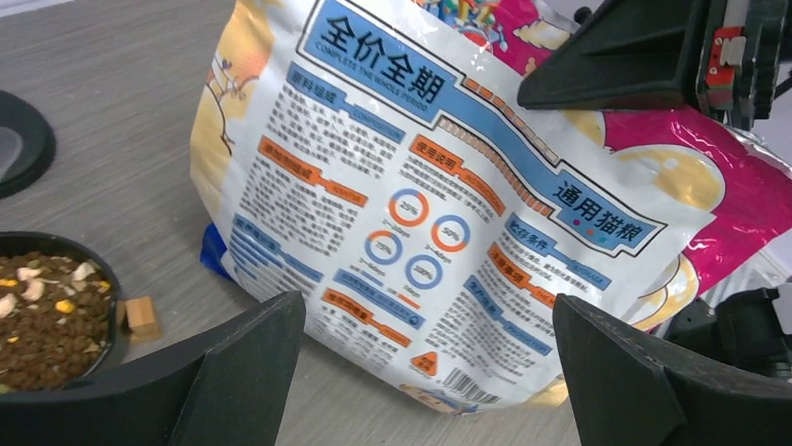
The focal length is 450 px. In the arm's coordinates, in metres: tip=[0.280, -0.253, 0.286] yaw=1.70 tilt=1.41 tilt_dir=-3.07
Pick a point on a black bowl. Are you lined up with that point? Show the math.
Black bowl: pixel (20, 242)
Spot straight below the gripper: (317, 424)
Gap right in the image ≈ -0.225 m
Gap up in the image ≈ 0.100 m
Image right, in the arm's axes = (cos(yaw), sin(yaw)) = (cos(1.70), sin(1.70)) = (-0.129, 0.992)
Image up, in the arm's axes = (-sin(yaw), cos(yaw)) = (-0.992, -0.129)
Move = gap right * image right + gap up * image up = -0.225 * (-0.129, 0.992) + 0.100 * (-0.992, -0.129) = (-0.070, -0.236) m
Goal = tip + move = (0.280, -0.253) + (-0.070, -0.236) = (0.210, -0.489) m
Length of the move = sqrt((-0.070)^2 + (-0.236)^2) = 0.246 m
Lined up (within 0.02 m)? 0.246 >= 0.02, so no
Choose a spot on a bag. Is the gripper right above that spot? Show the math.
Bag: pixel (421, 202)
Spot straight below the gripper: (317, 424)
Gap right in the image ≈ 0.020 m
Gap up in the image ≈ 0.090 m
Image right, in the arm's axes = (cos(yaw), sin(yaw)) = (cos(1.70), sin(1.70)) = (-0.129, 0.992)
Image up, in the arm's axes = (-sin(yaw), cos(yaw)) = (-0.992, -0.129)
Move = gap right * image right + gap up * image up = 0.020 * (-0.129, 0.992) + 0.090 * (-0.992, -0.129) = (-0.092, 0.008) m
Goal = tip + move = (0.280, -0.253) + (-0.092, 0.008) = (0.188, -0.245) m
Length of the move = sqrt((-0.092)^2 + 0.008^2) = 0.092 m
Lined up (within 0.02 m)? 0.092 >= 0.02, so no
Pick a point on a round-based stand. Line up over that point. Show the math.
Round-based stand: pixel (26, 128)
Spot straight below the gripper: (317, 424)
Gap right in the image ≈ -0.276 m
Gap up in the image ≈ 0.215 m
Image right, in the arm's axes = (cos(yaw), sin(yaw)) = (cos(1.70), sin(1.70)) = (-0.129, 0.992)
Image up, in the arm's axes = (-sin(yaw), cos(yaw)) = (-0.992, -0.129)
Move = gap right * image right + gap up * image up = -0.276 * (-0.129, 0.992) + 0.215 * (-0.992, -0.129) = (-0.178, -0.302) m
Goal = tip + move = (0.280, -0.253) + (-0.178, -0.302) = (0.102, -0.555) m
Length of the move = sqrt((-0.178)^2 + (-0.302)^2) = 0.351 m
Lined up already (within 0.02 m)? 0.351 >= 0.02, so no
